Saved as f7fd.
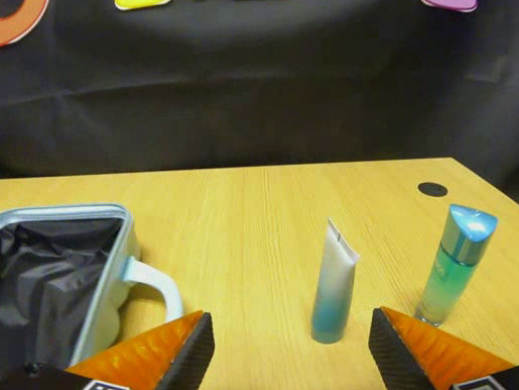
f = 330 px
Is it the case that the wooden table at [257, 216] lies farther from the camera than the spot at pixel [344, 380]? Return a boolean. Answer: true
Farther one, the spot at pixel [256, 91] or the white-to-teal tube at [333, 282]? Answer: the spot at pixel [256, 91]
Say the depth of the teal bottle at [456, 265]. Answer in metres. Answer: roughly 0.184 m
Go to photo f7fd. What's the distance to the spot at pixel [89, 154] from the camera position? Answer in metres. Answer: roughly 0.566 m
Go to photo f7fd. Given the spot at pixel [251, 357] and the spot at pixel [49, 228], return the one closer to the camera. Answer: the spot at pixel [251, 357]
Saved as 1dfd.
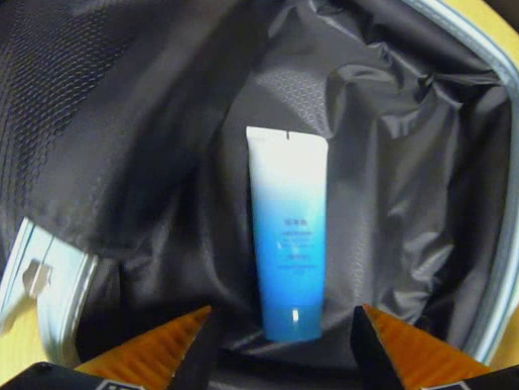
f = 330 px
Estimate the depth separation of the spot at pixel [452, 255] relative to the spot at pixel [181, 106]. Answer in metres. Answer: roughly 0.066 m
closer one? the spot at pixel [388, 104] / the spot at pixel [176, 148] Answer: the spot at pixel [176, 148]
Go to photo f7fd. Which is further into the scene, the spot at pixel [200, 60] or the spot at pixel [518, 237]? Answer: the spot at pixel [200, 60]
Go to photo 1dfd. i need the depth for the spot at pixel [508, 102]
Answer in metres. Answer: roughly 0.172 m
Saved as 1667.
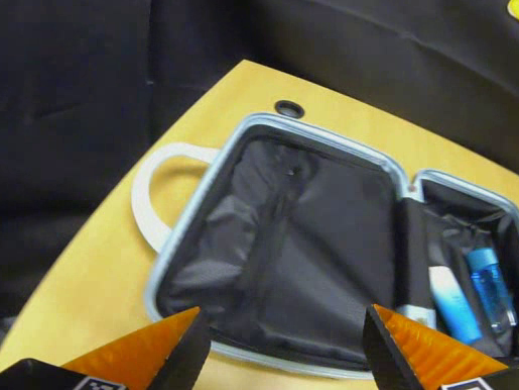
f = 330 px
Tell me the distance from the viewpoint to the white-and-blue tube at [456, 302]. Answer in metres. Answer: roughly 0.298 m
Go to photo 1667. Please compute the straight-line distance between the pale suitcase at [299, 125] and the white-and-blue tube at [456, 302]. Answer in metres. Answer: roughly 0.303 m
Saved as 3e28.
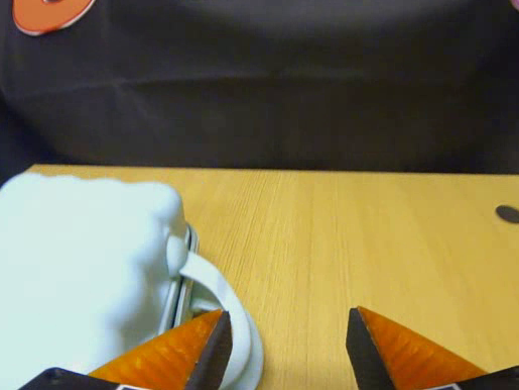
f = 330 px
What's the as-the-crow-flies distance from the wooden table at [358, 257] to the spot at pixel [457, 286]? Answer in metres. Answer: roughly 0.114 m
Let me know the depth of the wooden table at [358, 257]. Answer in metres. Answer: roughly 0.328 m
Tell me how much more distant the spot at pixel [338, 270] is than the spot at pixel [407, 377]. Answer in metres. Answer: roughly 0.236 m
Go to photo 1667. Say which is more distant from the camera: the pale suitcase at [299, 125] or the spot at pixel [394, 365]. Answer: the pale suitcase at [299, 125]
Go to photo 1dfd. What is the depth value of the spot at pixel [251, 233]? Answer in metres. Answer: roughly 0.168 m
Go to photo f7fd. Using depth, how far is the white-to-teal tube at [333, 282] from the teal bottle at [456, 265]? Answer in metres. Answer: roughly 0.088 m
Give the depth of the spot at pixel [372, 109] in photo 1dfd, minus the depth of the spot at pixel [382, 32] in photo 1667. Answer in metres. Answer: -0.287 m
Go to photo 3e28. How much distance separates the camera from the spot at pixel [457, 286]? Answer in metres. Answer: roughly 0.266 m
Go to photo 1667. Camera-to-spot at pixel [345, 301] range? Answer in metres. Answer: roughly 0.268 m
